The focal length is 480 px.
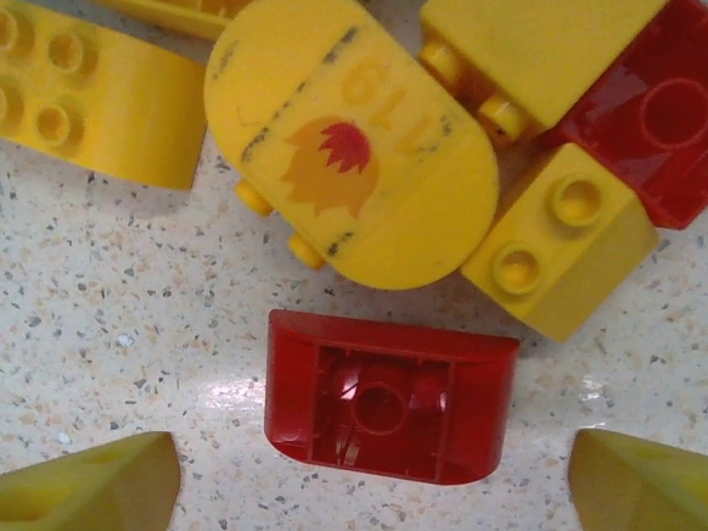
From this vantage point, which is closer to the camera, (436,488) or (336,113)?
(336,113)

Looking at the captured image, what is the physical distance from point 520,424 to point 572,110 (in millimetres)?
80

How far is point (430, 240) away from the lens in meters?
0.090

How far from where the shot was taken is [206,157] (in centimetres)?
12.9

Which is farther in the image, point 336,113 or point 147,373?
point 147,373

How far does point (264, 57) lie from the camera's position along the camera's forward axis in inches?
3.57

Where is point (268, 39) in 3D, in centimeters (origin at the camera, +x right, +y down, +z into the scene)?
(-1.6, -4.2, 9.0)

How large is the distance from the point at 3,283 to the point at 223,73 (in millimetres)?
106

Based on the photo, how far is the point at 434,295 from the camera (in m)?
0.123

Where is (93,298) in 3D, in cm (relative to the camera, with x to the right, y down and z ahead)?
(-7.7, 1.0, 14.1)

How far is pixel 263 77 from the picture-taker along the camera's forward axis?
91mm

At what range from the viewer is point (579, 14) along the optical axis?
81mm

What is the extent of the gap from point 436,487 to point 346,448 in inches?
1.46

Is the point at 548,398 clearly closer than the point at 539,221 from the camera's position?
No

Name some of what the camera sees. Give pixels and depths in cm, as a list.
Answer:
- rounded yellow brick [352,141]: 9.0 cm
- upturned red brick [389,397]: 11.1 cm

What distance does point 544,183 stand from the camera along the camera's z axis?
0.088 meters

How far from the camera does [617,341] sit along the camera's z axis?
0.117 meters

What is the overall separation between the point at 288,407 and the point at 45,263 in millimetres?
87
